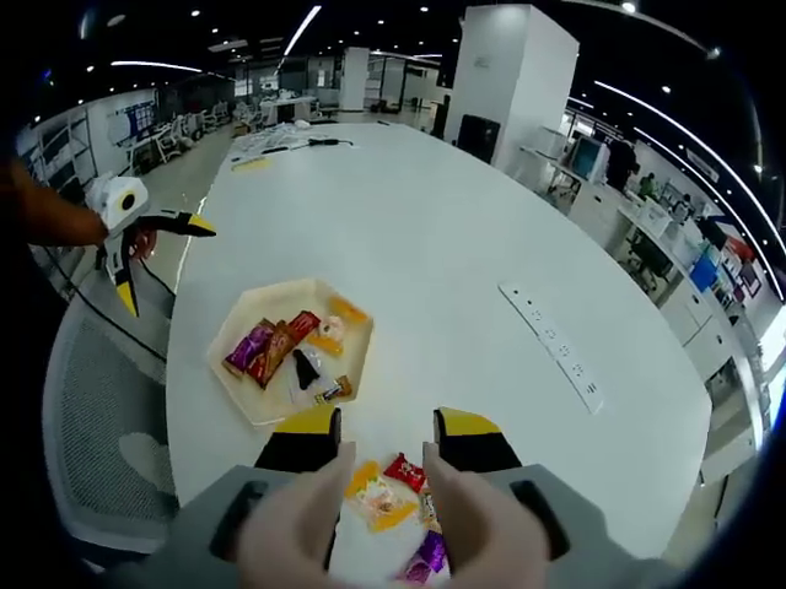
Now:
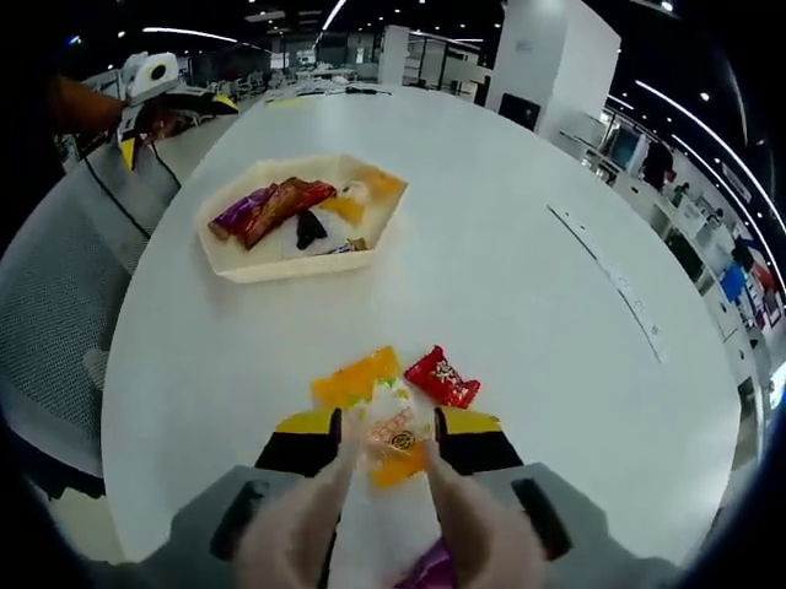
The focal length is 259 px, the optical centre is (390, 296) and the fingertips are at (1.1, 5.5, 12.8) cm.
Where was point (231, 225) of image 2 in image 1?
[244, 368]
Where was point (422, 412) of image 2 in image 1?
[396, 491]
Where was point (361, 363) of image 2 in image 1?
[358, 471]
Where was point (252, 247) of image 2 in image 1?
[265, 386]
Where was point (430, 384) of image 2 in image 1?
[399, 475]
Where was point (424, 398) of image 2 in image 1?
[396, 483]
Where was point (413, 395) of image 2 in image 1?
[389, 484]
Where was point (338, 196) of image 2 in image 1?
[321, 333]
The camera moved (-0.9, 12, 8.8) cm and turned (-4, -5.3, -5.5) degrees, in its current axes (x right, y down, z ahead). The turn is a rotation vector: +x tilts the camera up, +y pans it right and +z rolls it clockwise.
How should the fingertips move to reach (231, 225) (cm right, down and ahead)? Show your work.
In image 1: (244, 368)
Lens distortion: too large to triangulate
Estimated depth ≈ 20.7 cm
Right of the camera ≈ -15.1 cm
Down from the camera ≈ -6.8 cm
From the fingertips = (right, down, depth) − fingertips = (-15.1, -6.8, 20.7) − (1.1, 5.5, 12.8) = (-16.2, -12.3, 7.9) cm
Would closing now pinch that exact spot? no
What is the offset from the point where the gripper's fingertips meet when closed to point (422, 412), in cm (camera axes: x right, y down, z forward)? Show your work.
In image 1: (396, 491)
Lens distortion: too large to triangulate
Estimated depth ≈ 13.8 cm
Right of the camera ≈ 1.9 cm
Down from the camera ≈ 6.7 cm
From the fingertips = (right, down, depth) − fingertips = (1.9, 6.7, 13.8) − (1.1, 5.5, 12.8) = (0.8, 1.2, 1.0) cm
Would closing now pinch that exact spot? maybe
